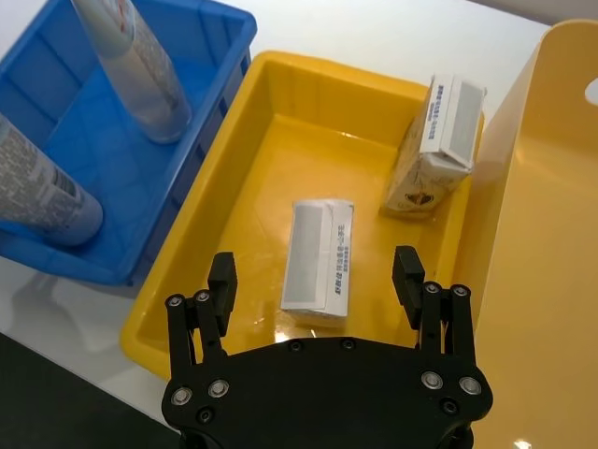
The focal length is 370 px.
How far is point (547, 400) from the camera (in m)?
0.26
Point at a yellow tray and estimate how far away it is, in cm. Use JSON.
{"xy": [314, 128], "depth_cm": 33.1}
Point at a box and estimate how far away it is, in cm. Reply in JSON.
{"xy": [434, 161], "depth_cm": 21.3}
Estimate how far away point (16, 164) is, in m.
0.22
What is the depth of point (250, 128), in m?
0.29
